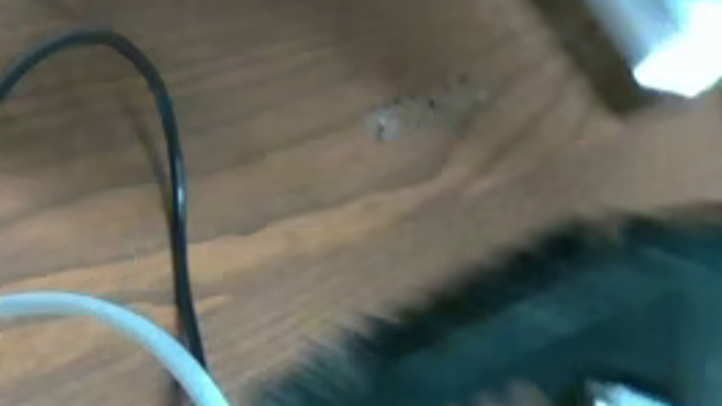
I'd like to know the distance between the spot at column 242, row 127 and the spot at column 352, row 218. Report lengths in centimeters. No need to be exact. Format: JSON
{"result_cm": 6}
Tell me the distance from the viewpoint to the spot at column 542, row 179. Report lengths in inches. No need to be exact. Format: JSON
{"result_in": 18}
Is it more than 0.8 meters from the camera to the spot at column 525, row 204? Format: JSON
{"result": false}
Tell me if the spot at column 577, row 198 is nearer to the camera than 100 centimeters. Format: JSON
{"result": true}
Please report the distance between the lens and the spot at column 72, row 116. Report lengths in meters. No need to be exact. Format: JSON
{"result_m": 0.31}
